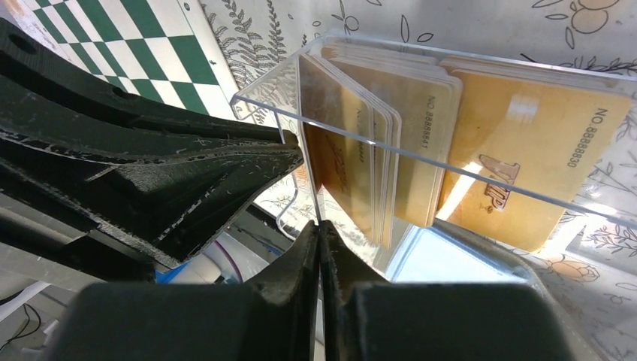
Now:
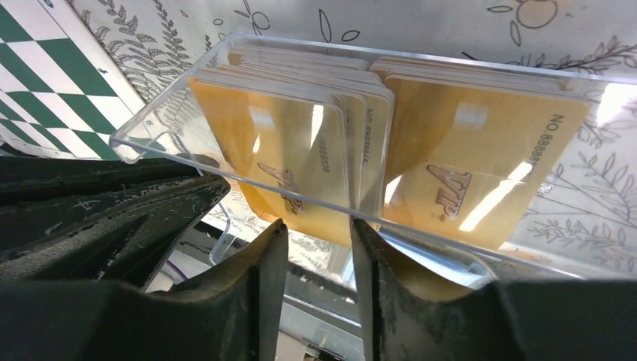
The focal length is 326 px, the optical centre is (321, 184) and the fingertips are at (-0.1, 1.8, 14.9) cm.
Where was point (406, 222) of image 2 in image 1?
[454, 213]
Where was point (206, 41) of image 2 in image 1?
[303, 39]
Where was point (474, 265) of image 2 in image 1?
[519, 268]
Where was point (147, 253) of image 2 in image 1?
[229, 201]
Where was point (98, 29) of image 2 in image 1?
[218, 28]
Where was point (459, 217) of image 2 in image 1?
[505, 211]
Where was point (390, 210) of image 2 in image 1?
[442, 200]
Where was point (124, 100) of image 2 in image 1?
[223, 88]
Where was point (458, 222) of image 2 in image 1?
[503, 217]
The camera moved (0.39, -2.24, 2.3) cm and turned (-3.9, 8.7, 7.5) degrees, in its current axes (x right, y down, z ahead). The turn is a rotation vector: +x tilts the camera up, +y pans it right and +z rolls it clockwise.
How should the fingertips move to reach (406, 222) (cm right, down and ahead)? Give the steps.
Match in image 1: (454, 213)
Lens distortion: small
Corrected for the turn = (454, 213) rotated by (3.9, -8.7, -7.5) degrees = (400, 176)
Disparity in y = 176 − 222 = -46 px
Pixels from centre = 176 − 184 = -8 px
Depth = (focal length × move down − pixels from centre × move ahead) / disparity = (326 × (-2.24) − (-8) × 2.3) / (-46) = (-730.24 − (-18.4)) / (-46) = -711.84 / (-46) = 15.5 cm
Right of the camera = (x − centre x) × depth / focal length = (406 − 321) × 15.5 / 326 = 4.0 cm
Down from the camera = (y − centre y) × depth / focal length = (222 − 184) × 15.5 / 326 = 1.8 cm
Offset = (right, down, depth) − fingertips = (4.0, 1.8, 15.5) − (-0.1, 1.8, 14.9) = (4.1, 0.0, 0.6) cm
Is that point where the fingertips would close? maybe
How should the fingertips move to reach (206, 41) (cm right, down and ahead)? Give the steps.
Match in image 1: (303, 39)
Lens distortion: small
Corrected for the turn = (303, 39) rotated by (3.9, -8.7, -7.5) degrees = (230, 15)
Disparity in y = 15 − 41 = -26 px
Pixels from centre = 15 − 184 = -169 px
Depth = (focal length × move down − pixels from centre × move ahead) / disparity = (326 × (-2.24) − (-169) × 2.3) / (-26) = (-730.24 − (-388.7)) / (-26) = -341.54 / (-26) = 13.1 cm
Right of the camera = (x − centre x) × depth / focal length = (206 − 321) × 13.1 / 326 = -4.6 cm
Down from the camera = (y − centre y) × depth / focal length = (41 − 184) × 13.1 / 326 = -5.7 cm
Offset = (right, down, depth) − fingertips = (-4.6, -5.7, 13.1) − (-0.1, 1.8, 14.9) = (-4.5, -7.5, -1.8) cm
Is that point where the fingertips would close? no
